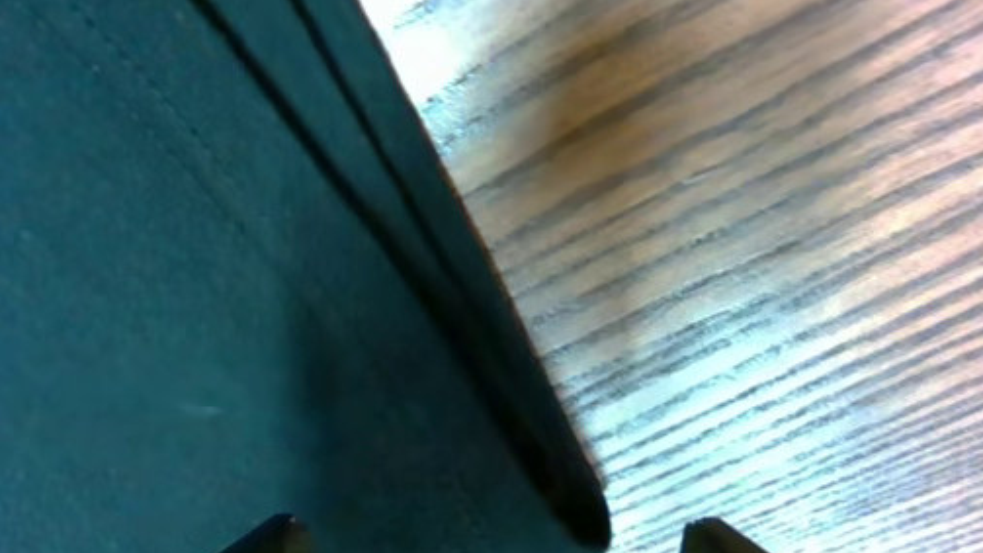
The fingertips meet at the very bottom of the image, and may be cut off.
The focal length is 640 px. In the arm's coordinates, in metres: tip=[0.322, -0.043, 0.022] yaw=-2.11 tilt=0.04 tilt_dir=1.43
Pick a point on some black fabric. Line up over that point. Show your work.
Black fabric: pixel (200, 346)
Going straight down, the gripper lands at: (498, 433)
Gap right in the image ≈ -0.056 m
Gap up in the image ≈ 0.017 m
Image right, in the arm's axes = (cos(yaw), sin(yaw)) = (cos(-2.11), sin(-2.11)) = (-0.513, -0.858)
Image up, in the arm's axes = (-sin(yaw), cos(yaw)) = (0.858, -0.513)
Move = gap right * image right + gap up * image up = -0.056 * (-0.513, -0.858) + 0.017 * (0.858, -0.513) = (0.043, 0.039) m
New position = tip + move = (0.322, -0.043) + (0.043, 0.039) = (0.365, -0.004) m
Length of the move = sqrt(0.043^2 + 0.039^2) = 0.058 m
Already lined up (within 0.02 m)? 0.058 >= 0.02, so no
